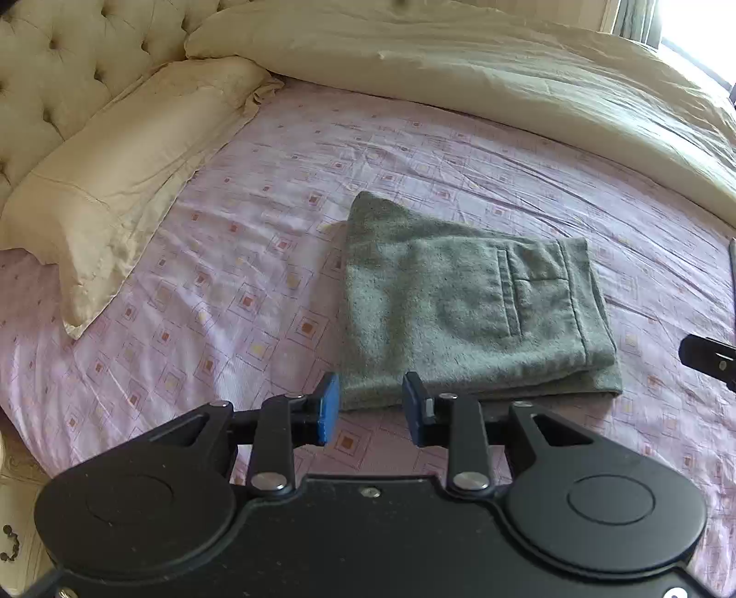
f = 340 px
<question>Does this frame include the pants?</question>
<answer>Yep.</answer>
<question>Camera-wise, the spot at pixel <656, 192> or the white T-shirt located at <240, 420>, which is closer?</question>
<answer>This photo doesn't show any white T-shirt.</answer>
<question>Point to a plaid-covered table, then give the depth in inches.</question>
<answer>This image doesn't seem to have a plaid-covered table in it.</answer>
<question>Point to the pink patterned bedsheet, then give the depth in inches.</question>
<answer><229, 284>, 15.2 inches</answer>
